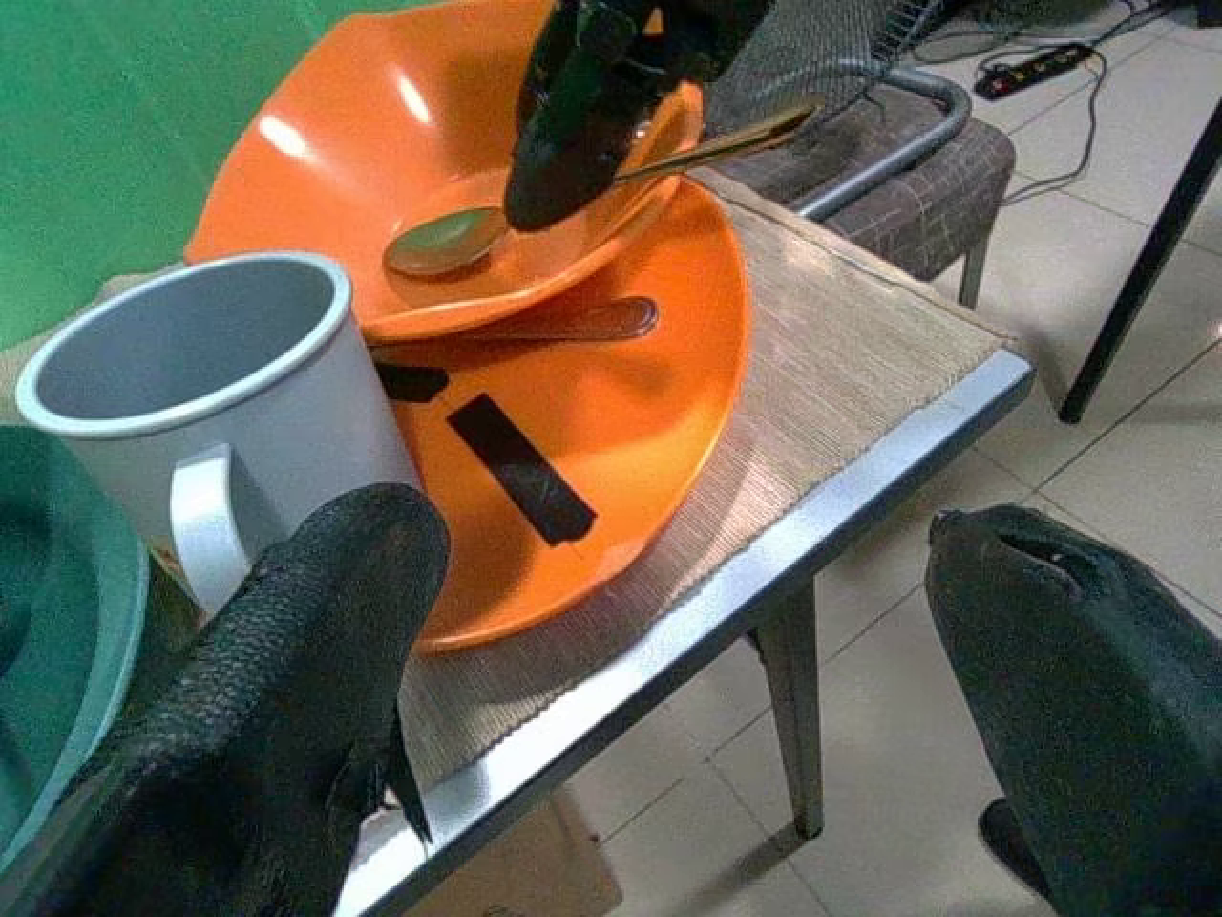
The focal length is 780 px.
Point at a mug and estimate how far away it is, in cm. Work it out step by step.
Location: (218, 396)
Opposite edges: (106, 490), (358, 331)
Apparent span = √((358 - 106)² + (490 - 331)²) = 298 px
Physical span ≈ 6.8 cm
Distance from the camera = focal length × physical span / apparent span = 780 × 6.8 / 298 = 17.8 cm
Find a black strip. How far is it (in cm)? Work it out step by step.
Location: (562, 516)
Opposite edges: (504, 487), (540, 455)
Apparent span = √((540 - 504)² + (487 - 455)²) = 48 px
Physical span ≈ 1.6 cm
Distance from the camera = focal length × physical span / apparent span = 780 × 1.6 / 48 = 26.0 cm
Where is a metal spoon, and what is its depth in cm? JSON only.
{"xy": [447, 243], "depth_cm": 32.0}
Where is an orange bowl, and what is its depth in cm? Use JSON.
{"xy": [384, 134], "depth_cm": 33.6}
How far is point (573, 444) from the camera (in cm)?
26.3
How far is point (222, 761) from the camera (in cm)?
5.6
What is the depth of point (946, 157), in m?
0.742
